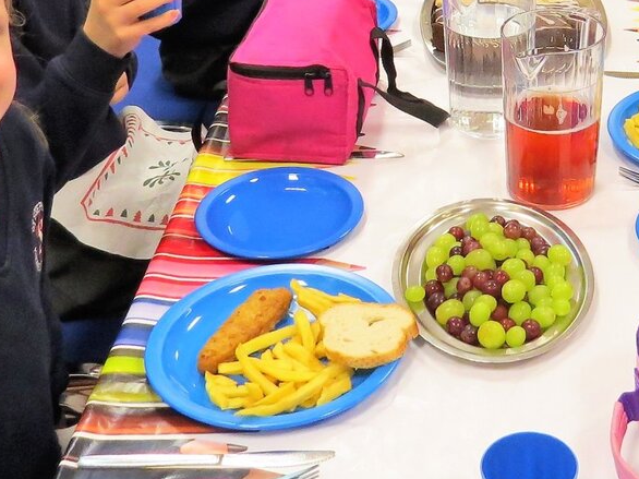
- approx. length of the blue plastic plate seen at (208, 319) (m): 0.21
